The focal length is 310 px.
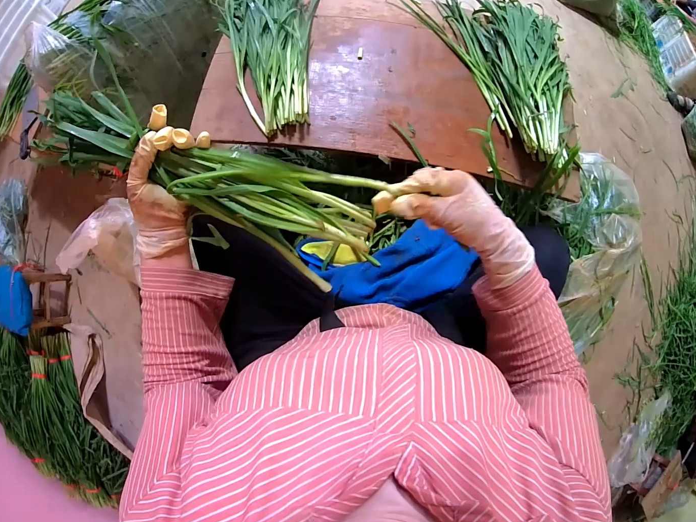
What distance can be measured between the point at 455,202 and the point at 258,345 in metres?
0.340

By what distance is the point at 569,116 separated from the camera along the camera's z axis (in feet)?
1.571

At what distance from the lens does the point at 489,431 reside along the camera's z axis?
17.8cm

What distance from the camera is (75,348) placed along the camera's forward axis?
80.7cm

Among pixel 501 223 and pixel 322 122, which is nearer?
pixel 501 223

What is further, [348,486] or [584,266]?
[584,266]

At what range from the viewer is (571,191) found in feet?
1.608

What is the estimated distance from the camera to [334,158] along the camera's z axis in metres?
0.671

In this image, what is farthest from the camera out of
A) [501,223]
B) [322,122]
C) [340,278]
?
[340,278]

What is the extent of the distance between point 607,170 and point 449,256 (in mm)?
580

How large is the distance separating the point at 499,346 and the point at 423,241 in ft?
0.810

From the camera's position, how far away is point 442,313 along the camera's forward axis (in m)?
0.449

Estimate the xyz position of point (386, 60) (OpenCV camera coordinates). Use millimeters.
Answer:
(79, -375, 496)

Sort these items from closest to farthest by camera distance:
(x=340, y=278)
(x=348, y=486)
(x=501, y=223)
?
(x=348, y=486) < (x=501, y=223) < (x=340, y=278)

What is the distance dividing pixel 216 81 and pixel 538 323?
65.0 centimetres

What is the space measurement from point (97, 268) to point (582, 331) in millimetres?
1528

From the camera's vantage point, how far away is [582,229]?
2.068ft

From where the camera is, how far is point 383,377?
0.225m

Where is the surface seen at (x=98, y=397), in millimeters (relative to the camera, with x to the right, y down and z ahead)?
(-903, 517, 784)

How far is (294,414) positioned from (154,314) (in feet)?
0.645

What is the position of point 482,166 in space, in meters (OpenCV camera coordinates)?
(0.239, -0.163, 0.496)

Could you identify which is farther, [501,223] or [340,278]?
[340,278]

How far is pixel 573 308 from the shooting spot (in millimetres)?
634
